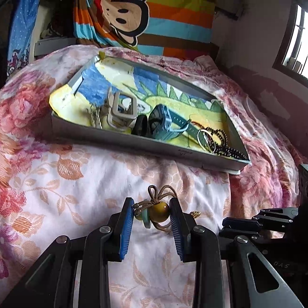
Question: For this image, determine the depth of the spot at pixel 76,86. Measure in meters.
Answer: 0.209 meters

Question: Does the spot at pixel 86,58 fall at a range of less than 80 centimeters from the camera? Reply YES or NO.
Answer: YES

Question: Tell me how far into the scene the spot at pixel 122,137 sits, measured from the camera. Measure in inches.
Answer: 6.7 inches

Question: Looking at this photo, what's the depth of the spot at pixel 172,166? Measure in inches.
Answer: 7.6 inches

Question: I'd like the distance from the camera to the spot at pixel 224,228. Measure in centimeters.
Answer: 15.7 centimeters

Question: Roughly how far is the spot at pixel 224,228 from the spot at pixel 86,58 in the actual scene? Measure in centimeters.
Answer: 49.5 centimeters

